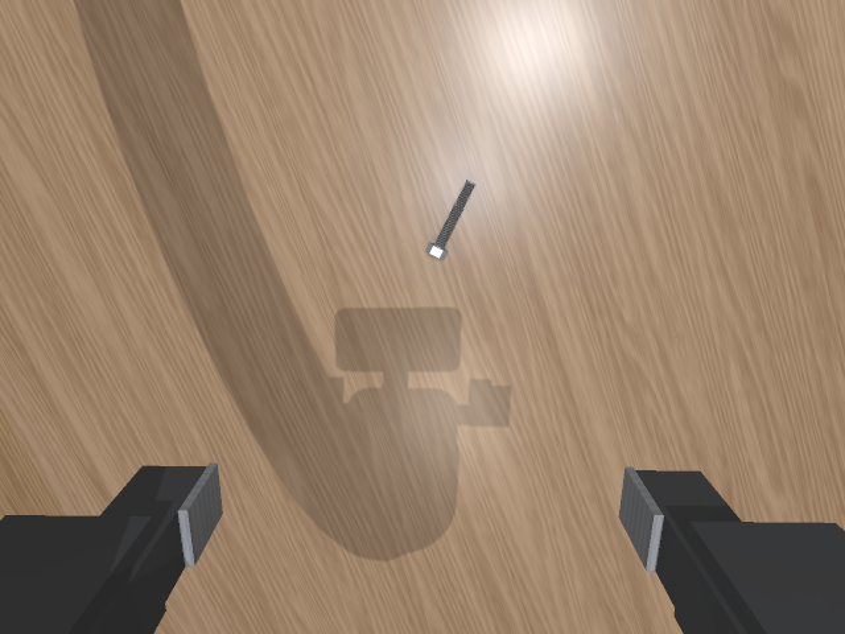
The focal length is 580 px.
[request] Measure the sideways offset of point (448, 184) from the jaws. (Unit: inches) Tell me briefly.
[reply] 0.6 inches to the right to line up with point (448, 184).
[request] How far do I shift left or right to line up with the bolt at (450, 223)? (Unit: inches) Tell me briefly.
[reply] From here, 0.7 inches to the right.
[request] For alignment with point (110, 388), what lateral step should the arm take? (Unit: inches) Answer in a sentence.
[reply] That's 9.5 inches to the left.
[request] For alignment with point (238, 441), what lateral step should the arm take? (Unit: inches) Answer in a sentence.
[reply] It comes to 5.6 inches to the left.
[request] gripper pushed 5 inches where it points... still short of point (238, 441)? (Y/N)
[reply] Y
